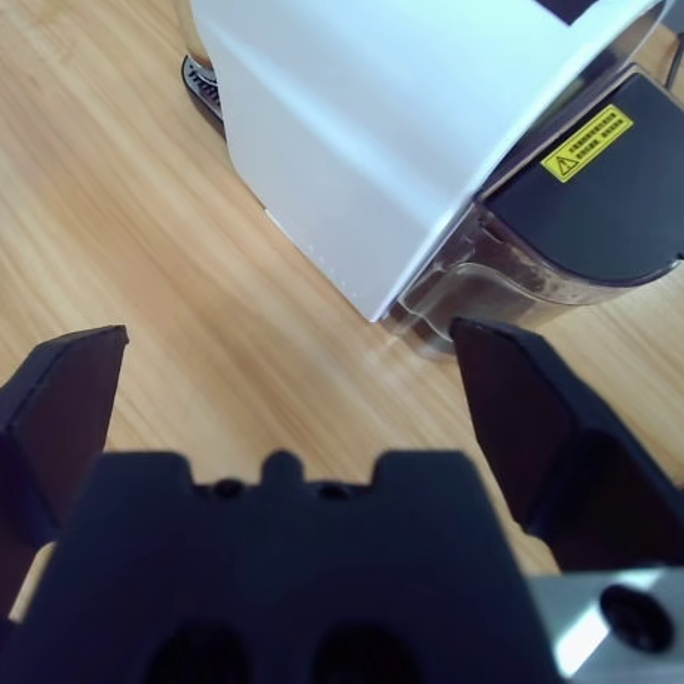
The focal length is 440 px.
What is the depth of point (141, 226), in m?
0.353
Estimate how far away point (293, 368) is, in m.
0.328
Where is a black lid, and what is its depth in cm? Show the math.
Pixel: (632, 208)
Edge pixels: (564, 132), (674, 261)
Apparent span = sqrt((674 - 564)^2 + (261 - 132)^2) = 170 px
True span: about 6.6 cm
Distance from the camera = focal length * true span / apparent span = 440 * 6.6 / 170 = 17.1 cm
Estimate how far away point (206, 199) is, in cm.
36.0
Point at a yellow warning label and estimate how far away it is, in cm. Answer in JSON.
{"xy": [592, 138], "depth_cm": 17.8}
